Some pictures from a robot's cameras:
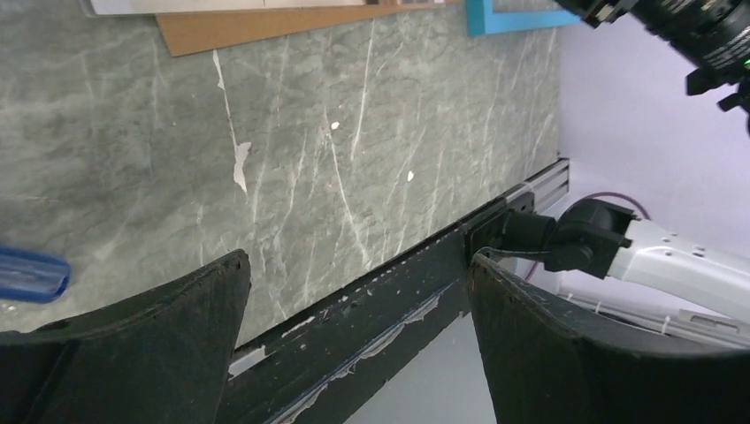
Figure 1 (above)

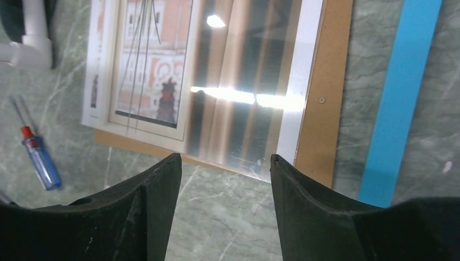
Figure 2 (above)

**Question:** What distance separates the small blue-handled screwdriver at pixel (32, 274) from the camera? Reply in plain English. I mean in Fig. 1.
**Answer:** Looking through the camera, the small blue-handled screwdriver at pixel (32, 274) is about 0.164 metres away.

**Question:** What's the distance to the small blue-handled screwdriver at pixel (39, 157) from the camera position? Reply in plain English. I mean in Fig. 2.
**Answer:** The camera's distance to the small blue-handled screwdriver at pixel (39, 157) comes out to 0.370 metres.

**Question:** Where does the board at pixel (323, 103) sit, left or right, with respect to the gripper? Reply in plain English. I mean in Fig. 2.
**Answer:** The board at pixel (323, 103) is positioned to the gripper's right.

